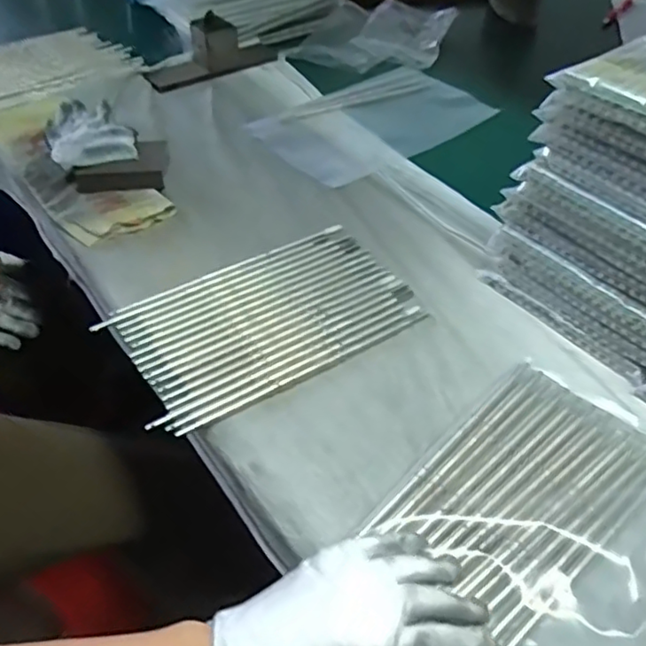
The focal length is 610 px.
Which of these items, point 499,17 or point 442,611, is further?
point 499,17

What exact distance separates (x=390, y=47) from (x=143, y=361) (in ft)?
2.492

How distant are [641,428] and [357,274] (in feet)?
0.973

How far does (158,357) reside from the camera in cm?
54.2

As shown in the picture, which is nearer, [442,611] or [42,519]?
[442,611]

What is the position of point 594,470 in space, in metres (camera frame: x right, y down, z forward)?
(0.209, 0.113, 0.472)

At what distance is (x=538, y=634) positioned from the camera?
39.1 cm

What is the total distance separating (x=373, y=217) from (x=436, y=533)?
1.295 feet

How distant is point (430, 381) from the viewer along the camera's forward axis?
0.536 m

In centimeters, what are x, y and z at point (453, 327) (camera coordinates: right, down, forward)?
(12.6, 0.4, 59.1)

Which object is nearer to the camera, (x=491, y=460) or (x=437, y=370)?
(x=491, y=460)

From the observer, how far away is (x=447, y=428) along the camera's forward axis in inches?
19.49

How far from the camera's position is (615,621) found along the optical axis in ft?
1.278

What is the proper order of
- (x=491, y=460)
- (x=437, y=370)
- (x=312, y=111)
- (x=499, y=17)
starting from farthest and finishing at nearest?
(x=499, y=17) > (x=312, y=111) > (x=437, y=370) > (x=491, y=460)

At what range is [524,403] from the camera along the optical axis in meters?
0.516

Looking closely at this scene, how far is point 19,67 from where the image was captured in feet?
3.084

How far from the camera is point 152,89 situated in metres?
0.905

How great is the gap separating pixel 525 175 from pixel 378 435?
0.268 metres

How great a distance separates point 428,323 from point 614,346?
168 mm

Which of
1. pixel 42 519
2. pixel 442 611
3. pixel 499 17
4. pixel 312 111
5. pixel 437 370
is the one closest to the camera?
pixel 442 611

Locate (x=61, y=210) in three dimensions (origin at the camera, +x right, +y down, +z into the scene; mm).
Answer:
(-293, -126, 691)

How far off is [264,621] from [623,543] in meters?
0.266

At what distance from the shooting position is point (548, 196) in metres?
0.547
